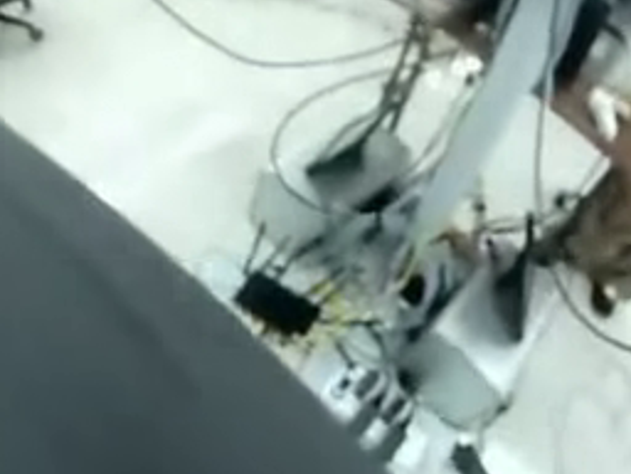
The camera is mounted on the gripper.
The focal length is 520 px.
| true distance the spot at pixel (18, 290) to the spot at pixel (437, 122) | 83.8 inches. |
| true distance the spot at pixel (420, 341) to the spot at pixel (378, 20) | 87.6 inches. |
| true distance the spot at pixel (587, 309) to the spot at pixel (156, 391) | 71.7 inches. |
| foreground pick, the spot at pixel (587, 309) vs the spot at pixel (156, 391) | The spot at pixel (156, 391). |
| the spot at pixel (437, 122)/the spot at pixel (80, 336) closer to camera | The spot at pixel (80, 336). |
| the spot at pixel (420, 341) z distance from camera | 46.0 inches. |
